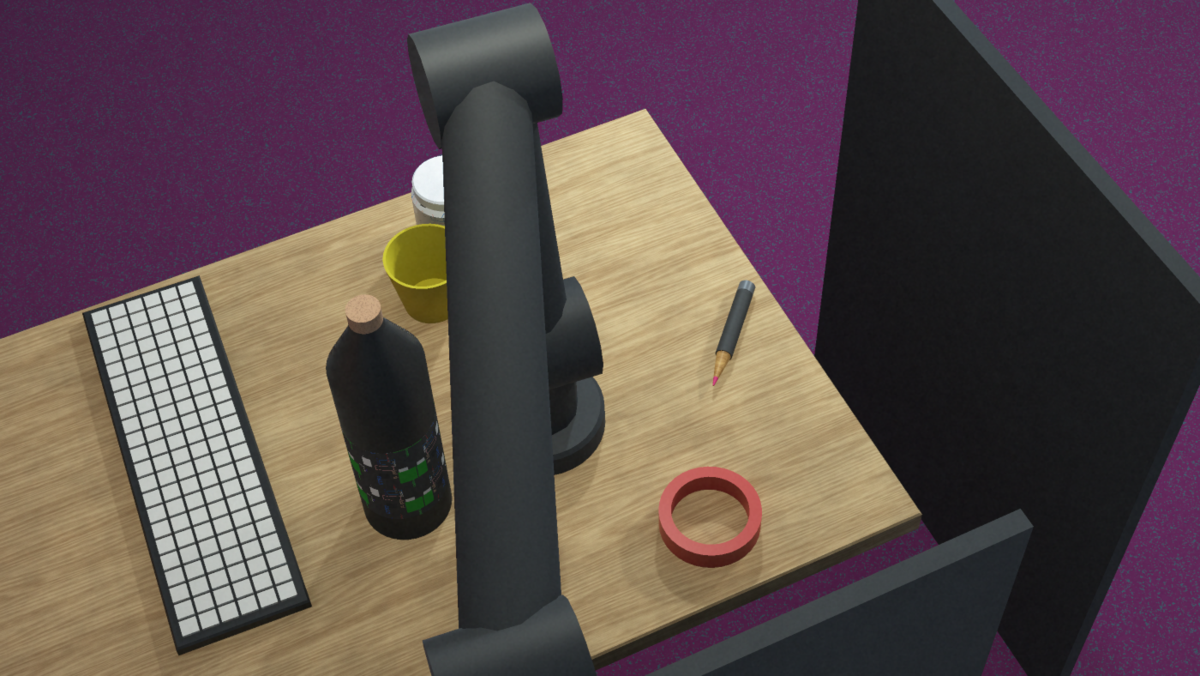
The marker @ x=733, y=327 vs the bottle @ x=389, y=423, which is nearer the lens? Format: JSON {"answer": "bottle"}
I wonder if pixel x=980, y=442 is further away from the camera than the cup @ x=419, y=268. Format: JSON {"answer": true}
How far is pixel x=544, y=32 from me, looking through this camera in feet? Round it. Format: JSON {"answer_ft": 5}
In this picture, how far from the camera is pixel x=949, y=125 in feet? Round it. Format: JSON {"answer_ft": 6}
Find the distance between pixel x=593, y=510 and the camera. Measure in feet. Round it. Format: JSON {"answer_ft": 5}
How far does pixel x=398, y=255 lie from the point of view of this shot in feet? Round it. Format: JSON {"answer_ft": 6}
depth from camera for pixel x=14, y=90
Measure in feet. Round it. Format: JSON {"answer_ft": 10}
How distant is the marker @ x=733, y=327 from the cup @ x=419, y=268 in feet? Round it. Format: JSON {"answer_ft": 1}
